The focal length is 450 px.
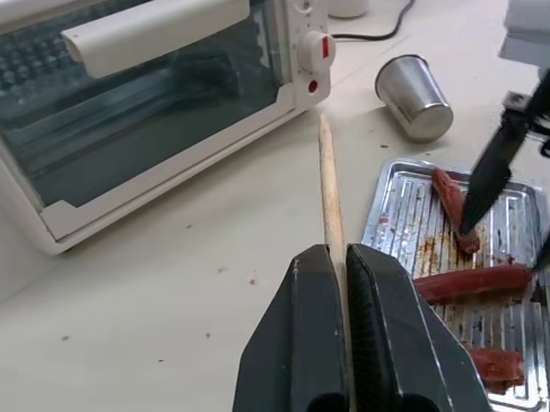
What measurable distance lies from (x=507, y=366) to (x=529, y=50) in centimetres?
16.8

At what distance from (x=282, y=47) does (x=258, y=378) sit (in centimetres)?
38.5

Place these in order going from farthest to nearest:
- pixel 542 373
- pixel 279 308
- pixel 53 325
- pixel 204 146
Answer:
pixel 204 146, pixel 53 325, pixel 542 373, pixel 279 308

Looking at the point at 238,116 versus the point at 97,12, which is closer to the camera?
the point at 97,12

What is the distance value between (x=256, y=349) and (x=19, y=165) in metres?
0.291

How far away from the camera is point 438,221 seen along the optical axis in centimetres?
34.9

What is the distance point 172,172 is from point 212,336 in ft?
0.482

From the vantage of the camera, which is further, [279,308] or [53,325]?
[53,325]

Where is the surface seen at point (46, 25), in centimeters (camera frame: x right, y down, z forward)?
(-13.3, -10.6, 27.3)

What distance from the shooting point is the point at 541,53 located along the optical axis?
197mm

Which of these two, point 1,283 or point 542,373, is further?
point 1,283

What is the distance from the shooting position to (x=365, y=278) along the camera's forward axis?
0.253 ft

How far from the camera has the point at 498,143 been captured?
278mm

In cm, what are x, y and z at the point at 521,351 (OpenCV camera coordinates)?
(15.0, 8.9, 25.6)

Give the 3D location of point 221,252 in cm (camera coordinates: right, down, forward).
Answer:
(-4.3, 3.7, 35.5)

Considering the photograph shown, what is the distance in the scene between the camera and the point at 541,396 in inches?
9.29

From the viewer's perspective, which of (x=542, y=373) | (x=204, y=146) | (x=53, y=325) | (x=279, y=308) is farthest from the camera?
(x=204, y=146)

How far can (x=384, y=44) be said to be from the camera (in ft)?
2.063

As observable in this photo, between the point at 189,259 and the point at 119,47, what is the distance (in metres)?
0.158

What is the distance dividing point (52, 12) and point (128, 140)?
9.8cm

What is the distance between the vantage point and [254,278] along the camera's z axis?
33.0cm

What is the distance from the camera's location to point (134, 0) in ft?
0.981

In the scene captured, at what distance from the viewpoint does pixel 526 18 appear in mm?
195
